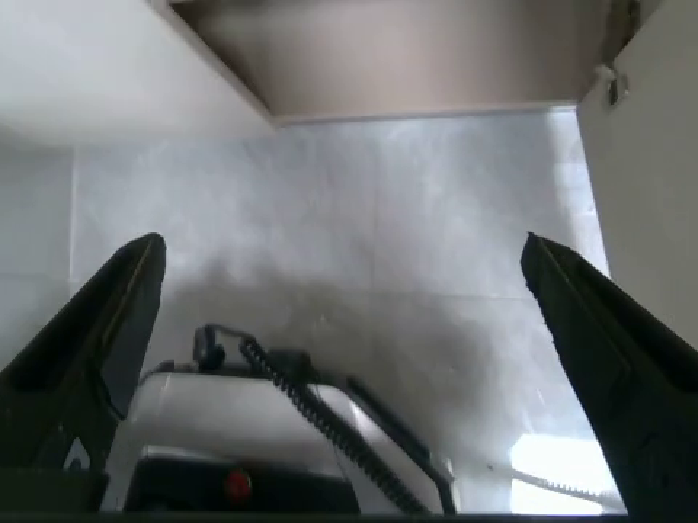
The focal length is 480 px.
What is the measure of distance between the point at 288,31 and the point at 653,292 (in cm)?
54.7

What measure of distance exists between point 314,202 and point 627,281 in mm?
445

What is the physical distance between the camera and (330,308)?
769 mm

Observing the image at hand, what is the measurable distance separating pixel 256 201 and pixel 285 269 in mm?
126

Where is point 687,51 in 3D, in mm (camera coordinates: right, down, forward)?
(257, -161, 384)

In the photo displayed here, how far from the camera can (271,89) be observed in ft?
2.20

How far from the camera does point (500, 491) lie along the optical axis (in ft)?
2.36

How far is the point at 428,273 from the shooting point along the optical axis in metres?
0.75

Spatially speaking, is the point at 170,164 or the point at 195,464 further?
the point at 170,164

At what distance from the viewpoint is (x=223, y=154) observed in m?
0.80

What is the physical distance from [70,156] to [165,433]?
0.57 meters

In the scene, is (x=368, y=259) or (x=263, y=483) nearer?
(x=263, y=483)

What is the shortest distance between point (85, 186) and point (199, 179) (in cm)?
22.6

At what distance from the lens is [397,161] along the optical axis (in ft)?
2.49

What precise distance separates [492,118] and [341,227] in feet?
0.93

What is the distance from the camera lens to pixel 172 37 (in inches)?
15.93

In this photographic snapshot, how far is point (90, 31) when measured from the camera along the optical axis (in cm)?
39.4

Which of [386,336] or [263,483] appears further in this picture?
[386,336]

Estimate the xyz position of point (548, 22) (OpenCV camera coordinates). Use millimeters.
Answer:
(247, -298, 610)

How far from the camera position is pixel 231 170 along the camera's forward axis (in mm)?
800

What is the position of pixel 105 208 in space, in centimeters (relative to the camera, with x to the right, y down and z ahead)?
(-44.1, -9.6, 83.0)
